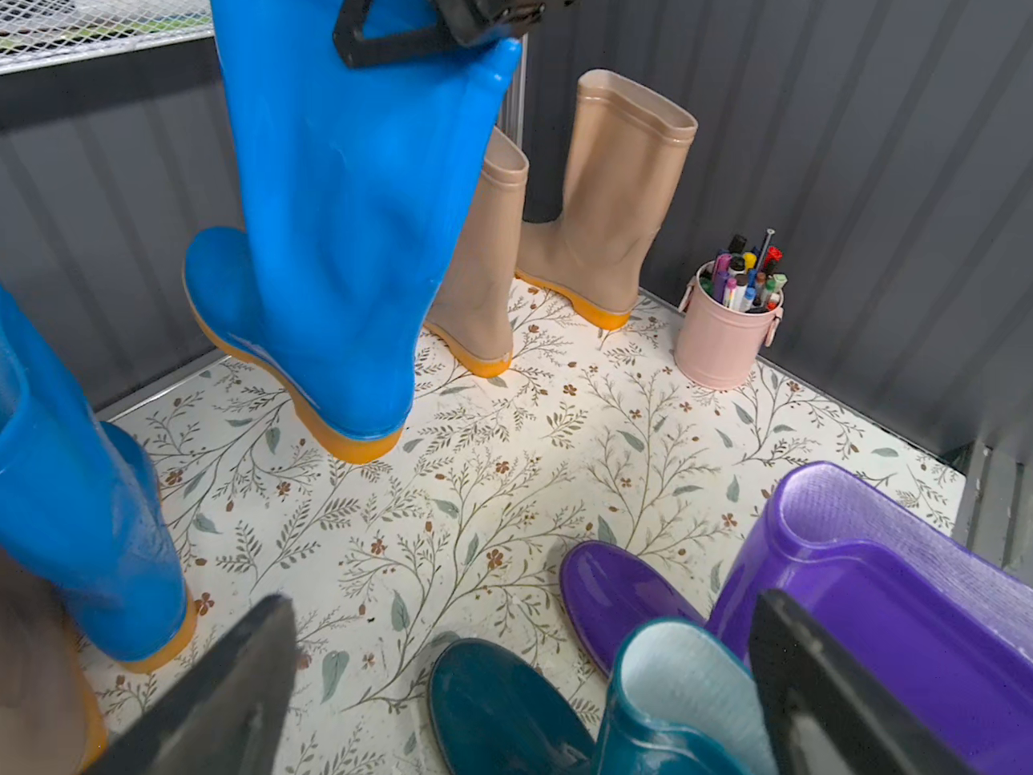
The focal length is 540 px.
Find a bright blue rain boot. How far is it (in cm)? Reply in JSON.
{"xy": [9, 447], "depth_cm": 23.9}
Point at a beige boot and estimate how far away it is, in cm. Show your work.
Position in the image: (580, 254)
Endpoints: (567, 297), (646, 88)
Size in pixels = sqrt((646 - 567)^2 + (297 - 88)^2) = 223 px
Real size ≈ 26.5 cm
Depth = focal length * real size / size in pixels = 540 * 26.5 / 223 = 64.2 cm
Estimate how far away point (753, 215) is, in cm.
67.9
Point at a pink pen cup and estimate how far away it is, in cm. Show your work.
Position in the image: (720, 341)
Endpoints: (683, 323), (760, 346)
Size in pixels = sqrt((760 - 683)^2 + (346 - 323)^2) = 80 px
Real size ≈ 8.7 cm
Depth = focal length * real size / size in pixels = 540 * 8.7 / 80 = 58.7 cm
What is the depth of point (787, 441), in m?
0.603
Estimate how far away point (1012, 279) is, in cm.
53.0
